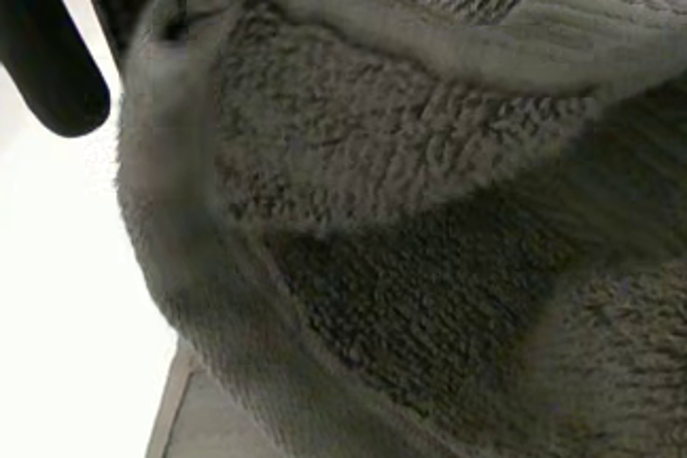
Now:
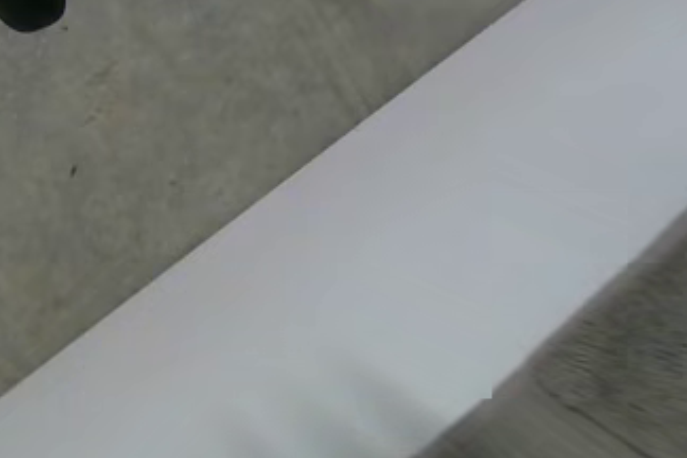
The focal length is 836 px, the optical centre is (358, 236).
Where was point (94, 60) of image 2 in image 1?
out of view
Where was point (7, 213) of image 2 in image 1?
out of view
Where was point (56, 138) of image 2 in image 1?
out of view
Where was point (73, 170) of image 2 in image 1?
out of view
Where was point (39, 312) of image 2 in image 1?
out of view
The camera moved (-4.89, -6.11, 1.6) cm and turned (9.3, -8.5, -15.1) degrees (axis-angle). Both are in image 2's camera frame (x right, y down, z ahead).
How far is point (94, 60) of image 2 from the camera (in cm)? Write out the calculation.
In image 1: out of view, so can't triangulate
Estimated depth ~ 57.7 cm
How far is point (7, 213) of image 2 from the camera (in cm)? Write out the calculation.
In image 1: out of view, so can't triangulate
Estimated depth ~ 57.1 cm
